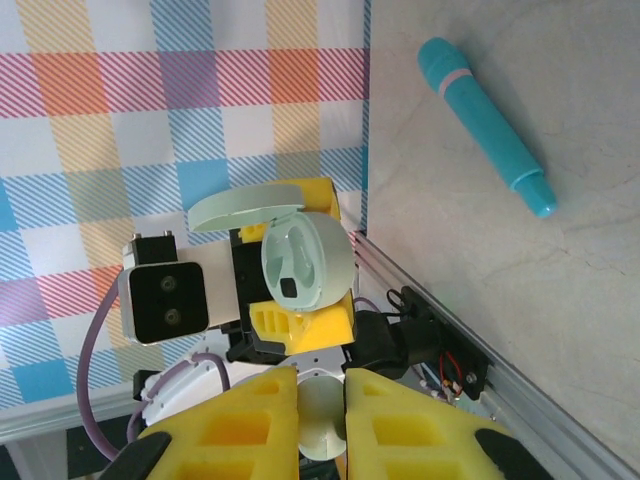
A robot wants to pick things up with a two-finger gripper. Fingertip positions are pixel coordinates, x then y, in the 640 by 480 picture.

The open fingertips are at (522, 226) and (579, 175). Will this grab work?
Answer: No

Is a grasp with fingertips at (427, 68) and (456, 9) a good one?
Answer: No

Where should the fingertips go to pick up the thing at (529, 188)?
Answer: [[470, 139], [509, 80]]

